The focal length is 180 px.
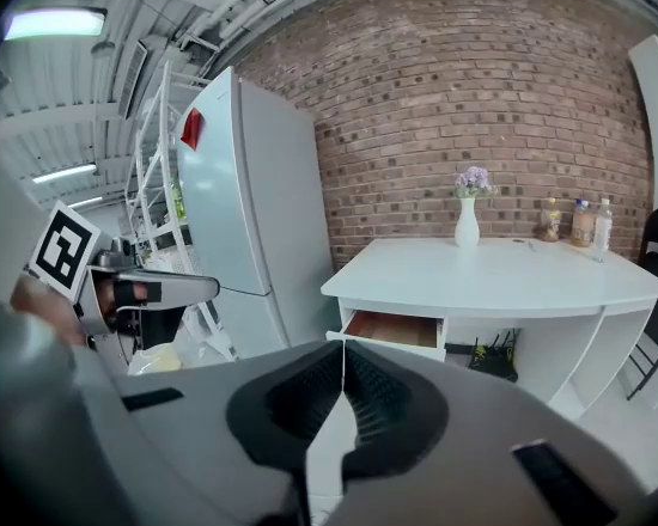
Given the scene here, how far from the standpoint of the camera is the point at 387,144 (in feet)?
2.568

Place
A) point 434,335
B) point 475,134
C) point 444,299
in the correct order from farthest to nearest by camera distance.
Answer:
point 475,134 → point 434,335 → point 444,299

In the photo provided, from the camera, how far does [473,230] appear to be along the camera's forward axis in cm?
58.6

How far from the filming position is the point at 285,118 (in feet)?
2.216

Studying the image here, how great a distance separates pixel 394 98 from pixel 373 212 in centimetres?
62.5

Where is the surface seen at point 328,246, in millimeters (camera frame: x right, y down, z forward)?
(-5, -99, 1092)

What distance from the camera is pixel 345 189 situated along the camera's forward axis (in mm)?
989

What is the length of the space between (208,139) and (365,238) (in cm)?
90.0

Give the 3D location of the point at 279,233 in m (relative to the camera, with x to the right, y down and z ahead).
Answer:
(-0.204, -0.118, 0.721)

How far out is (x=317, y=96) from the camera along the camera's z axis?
0.846m

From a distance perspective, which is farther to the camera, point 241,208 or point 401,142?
point 401,142

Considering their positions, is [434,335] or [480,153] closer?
[434,335]

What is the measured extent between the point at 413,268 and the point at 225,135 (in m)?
0.777

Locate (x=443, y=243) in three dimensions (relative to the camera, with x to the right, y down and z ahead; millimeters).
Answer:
(525, -88, 726)

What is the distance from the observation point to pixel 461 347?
880 millimetres

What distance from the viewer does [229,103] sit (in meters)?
0.438

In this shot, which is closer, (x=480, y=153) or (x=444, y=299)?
(x=444, y=299)

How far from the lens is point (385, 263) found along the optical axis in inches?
24.66

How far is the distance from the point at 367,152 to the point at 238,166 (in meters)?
0.661

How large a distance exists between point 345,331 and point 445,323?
11.84 inches

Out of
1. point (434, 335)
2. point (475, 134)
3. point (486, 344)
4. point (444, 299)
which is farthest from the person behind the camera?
point (486, 344)

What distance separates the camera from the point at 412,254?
67.4 centimetres

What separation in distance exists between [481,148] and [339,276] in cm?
87.9
